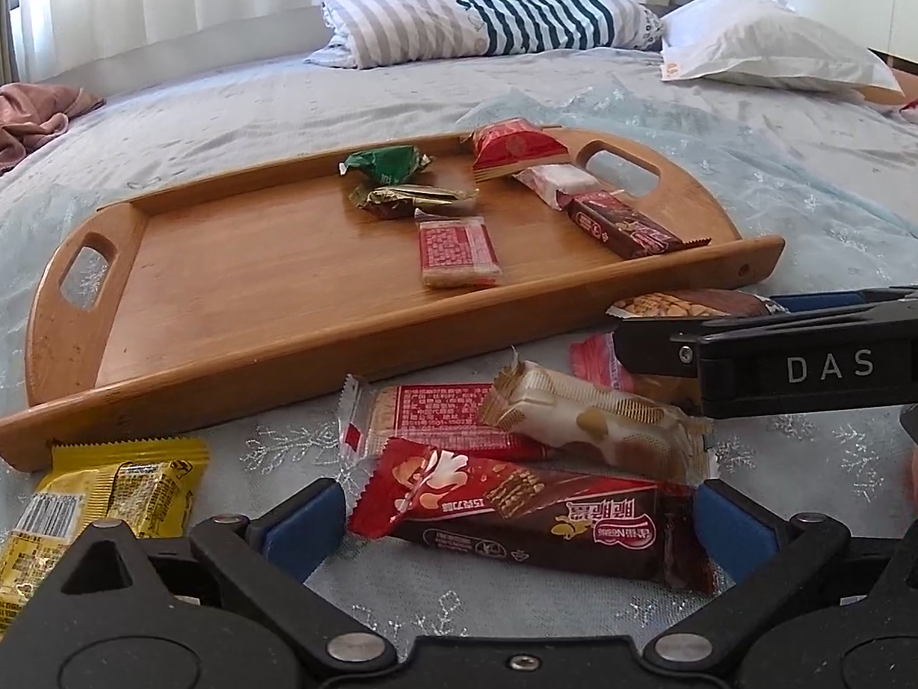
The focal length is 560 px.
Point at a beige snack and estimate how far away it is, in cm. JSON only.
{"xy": [645, 438], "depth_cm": 16.4}
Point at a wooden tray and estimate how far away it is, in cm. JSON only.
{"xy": [247, 289], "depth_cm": 25.2}
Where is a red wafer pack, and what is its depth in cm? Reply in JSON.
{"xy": [424, 494], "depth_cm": 14.3}
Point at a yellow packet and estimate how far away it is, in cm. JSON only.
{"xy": [143, 481], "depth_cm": 13.8}
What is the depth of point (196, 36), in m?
1.237
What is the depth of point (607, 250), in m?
0.289
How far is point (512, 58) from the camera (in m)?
1.118
